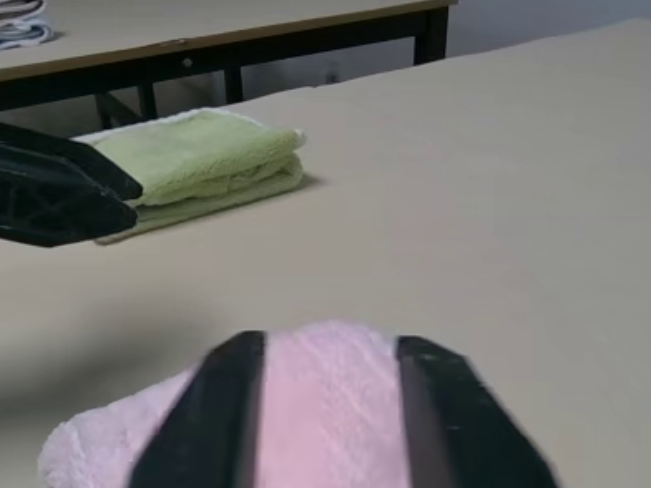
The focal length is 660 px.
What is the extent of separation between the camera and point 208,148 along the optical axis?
1.579 ft

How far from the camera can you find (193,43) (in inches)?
45.66

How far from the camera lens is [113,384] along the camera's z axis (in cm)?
29.7

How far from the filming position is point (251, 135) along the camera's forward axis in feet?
1.659

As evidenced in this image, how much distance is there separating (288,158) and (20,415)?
0.961 ft

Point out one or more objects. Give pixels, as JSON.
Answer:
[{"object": "pink cloth", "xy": [108, 477]}]

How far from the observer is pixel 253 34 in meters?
1.212

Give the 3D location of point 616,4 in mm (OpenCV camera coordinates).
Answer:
(542, -446, 1322)

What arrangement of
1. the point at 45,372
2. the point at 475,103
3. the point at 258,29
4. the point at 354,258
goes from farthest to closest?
the point at 258,29
the point at 475,103
the point at 354,258
the point at 45,372

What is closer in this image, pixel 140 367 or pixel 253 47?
pixel 140 367

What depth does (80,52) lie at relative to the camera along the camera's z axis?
1085mm

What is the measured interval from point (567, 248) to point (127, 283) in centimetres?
27.0

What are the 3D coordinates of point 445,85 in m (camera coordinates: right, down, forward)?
(0.136, -0.179, 0.783)

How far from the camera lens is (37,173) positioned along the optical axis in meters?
0.228

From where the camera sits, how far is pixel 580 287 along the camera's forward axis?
374mm

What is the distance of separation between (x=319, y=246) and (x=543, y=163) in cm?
22.8

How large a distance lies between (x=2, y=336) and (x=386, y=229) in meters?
0.248

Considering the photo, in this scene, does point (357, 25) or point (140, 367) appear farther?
point (357, 25)
